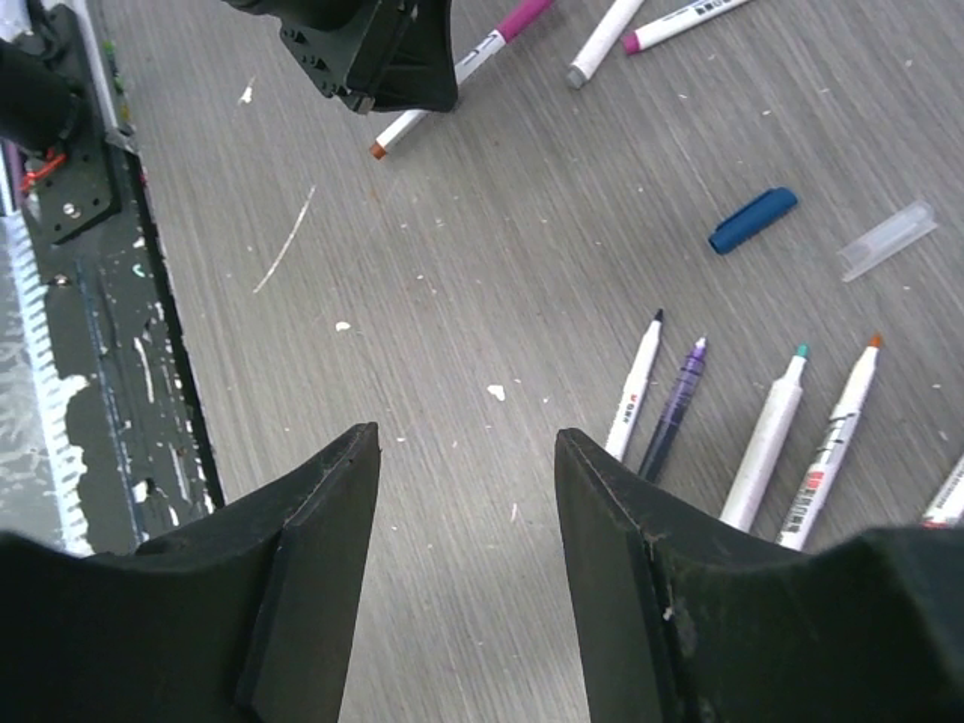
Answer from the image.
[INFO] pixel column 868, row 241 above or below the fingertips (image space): above
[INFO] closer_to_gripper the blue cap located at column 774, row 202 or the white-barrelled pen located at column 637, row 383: white-barrelled pen
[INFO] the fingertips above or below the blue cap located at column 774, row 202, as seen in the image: below
